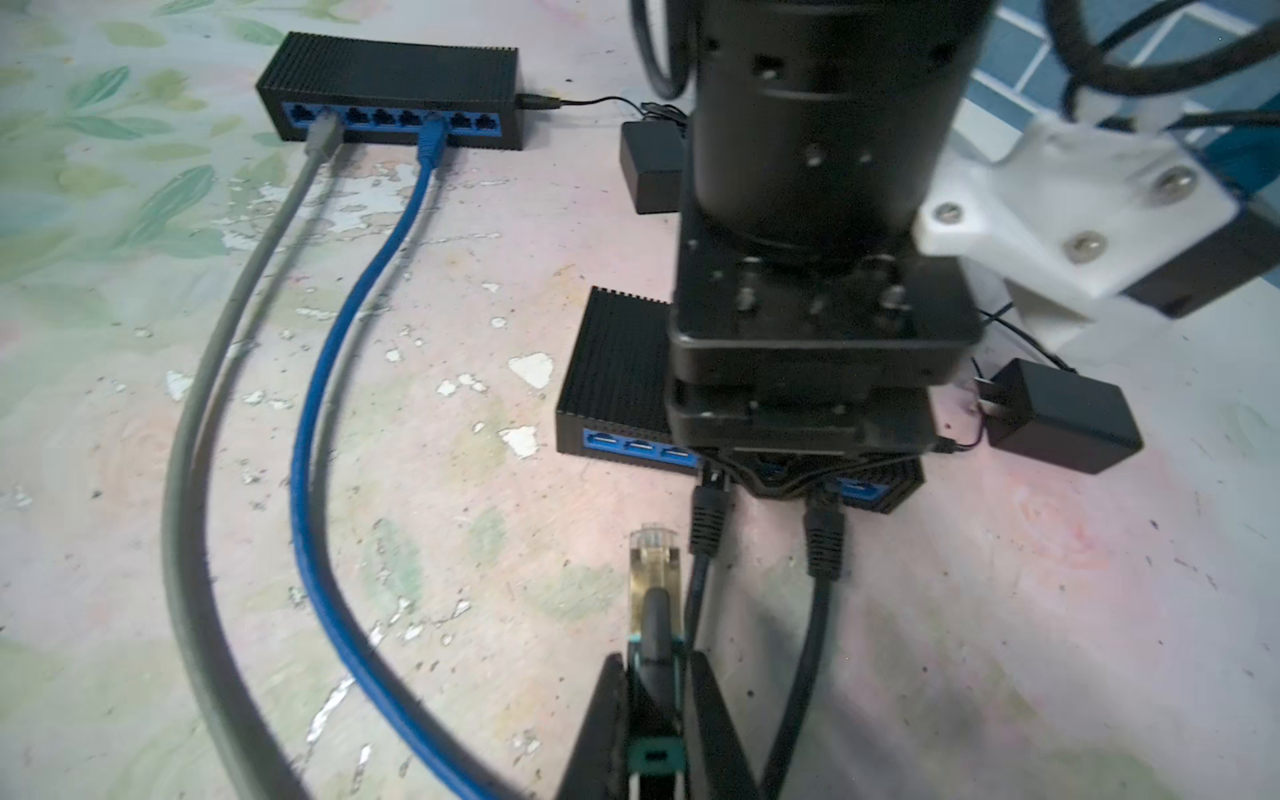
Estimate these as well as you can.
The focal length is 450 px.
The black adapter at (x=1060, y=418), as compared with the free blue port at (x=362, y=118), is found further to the right in the image.
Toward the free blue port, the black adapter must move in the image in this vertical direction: up.
